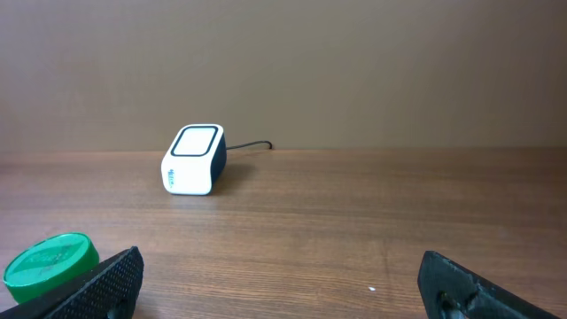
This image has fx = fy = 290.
**Give me the side offset to the green-lidded jar, measured from the fingertips. (Unit: centimetres) Positive means right.**
-19.7

**How far forward is the green-lidded jar, measured from the fingertips along where the gripper points, in centimetres?**
12.0

